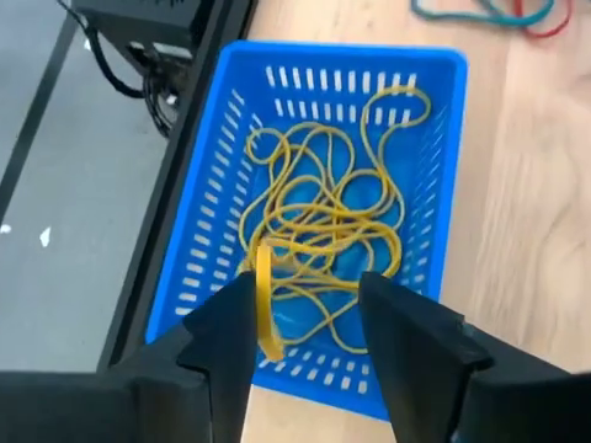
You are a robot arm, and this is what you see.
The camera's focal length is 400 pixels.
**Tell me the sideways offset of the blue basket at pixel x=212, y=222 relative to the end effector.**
Left: 4.2 cm

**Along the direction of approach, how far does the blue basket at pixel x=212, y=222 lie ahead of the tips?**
9.0 cm

